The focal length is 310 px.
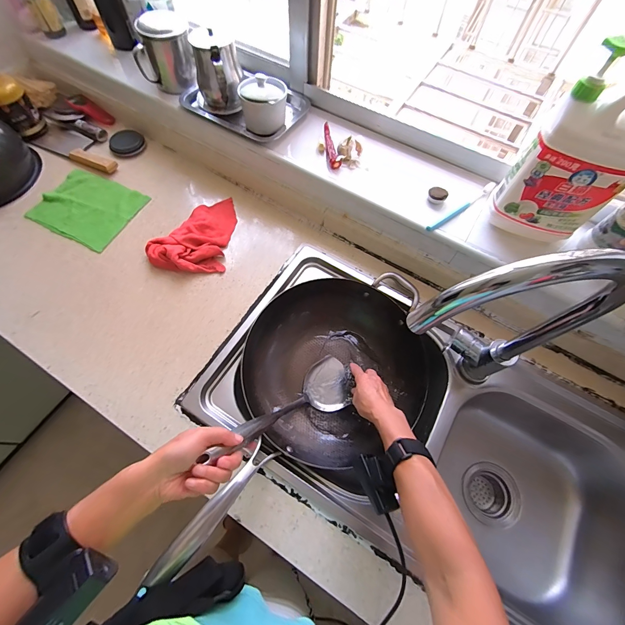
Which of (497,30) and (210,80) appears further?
(497,30)

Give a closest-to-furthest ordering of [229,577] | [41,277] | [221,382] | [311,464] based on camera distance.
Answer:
[229,577]
[311,464]
[221,382]
[41,277]

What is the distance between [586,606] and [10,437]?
158.0 cm

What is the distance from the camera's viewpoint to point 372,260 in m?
0.655

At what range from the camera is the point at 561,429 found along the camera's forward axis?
582mm

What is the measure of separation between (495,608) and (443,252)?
1.606 feet

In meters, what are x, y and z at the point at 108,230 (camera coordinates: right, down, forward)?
(-0.432, -0.173, 0.657)

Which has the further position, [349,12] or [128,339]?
[349,12]

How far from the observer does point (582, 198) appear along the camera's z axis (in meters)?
0.458

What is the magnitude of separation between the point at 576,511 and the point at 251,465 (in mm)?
591

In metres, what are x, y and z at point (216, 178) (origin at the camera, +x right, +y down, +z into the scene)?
(-0.228, -0.317, 0.735)

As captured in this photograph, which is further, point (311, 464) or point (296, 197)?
point (296, 197)

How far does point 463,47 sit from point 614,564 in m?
1.278

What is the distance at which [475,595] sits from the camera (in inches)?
9.67

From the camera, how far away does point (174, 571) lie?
37.0cm

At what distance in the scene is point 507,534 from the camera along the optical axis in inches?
22.53

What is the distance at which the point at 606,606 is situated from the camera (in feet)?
1.515

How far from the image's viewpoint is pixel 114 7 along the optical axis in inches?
28.00

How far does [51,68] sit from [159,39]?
423 mm

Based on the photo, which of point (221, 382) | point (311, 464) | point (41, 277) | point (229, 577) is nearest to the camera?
point (229, 577)

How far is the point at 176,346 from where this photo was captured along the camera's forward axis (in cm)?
55.6

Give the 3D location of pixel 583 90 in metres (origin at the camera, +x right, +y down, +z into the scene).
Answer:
(0.339, -0.277, 0.388)

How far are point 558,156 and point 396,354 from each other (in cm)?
38.6
